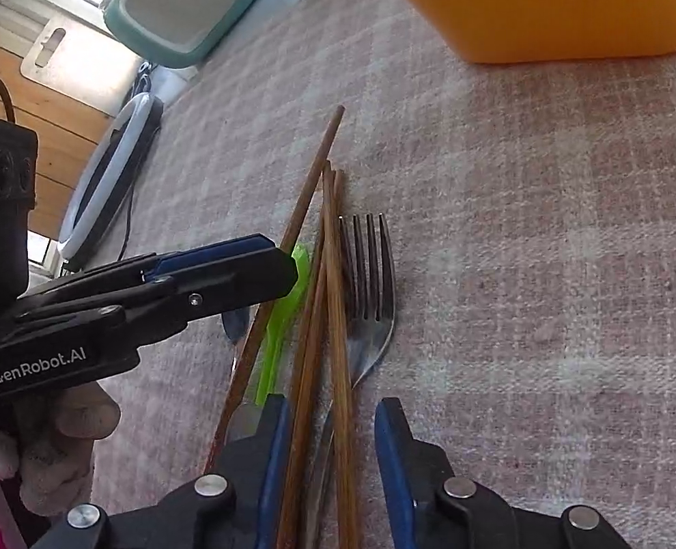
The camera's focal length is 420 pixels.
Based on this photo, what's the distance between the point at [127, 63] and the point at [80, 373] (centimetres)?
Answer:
76.7 cm.
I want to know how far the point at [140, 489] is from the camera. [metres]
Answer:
0.228 m.
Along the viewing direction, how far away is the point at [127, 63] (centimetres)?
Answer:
64.8 cm.
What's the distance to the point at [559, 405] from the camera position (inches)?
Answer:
4.0 in.
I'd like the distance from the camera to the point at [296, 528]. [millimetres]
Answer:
140 mm.
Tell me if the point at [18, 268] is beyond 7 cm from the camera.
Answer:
Yes.
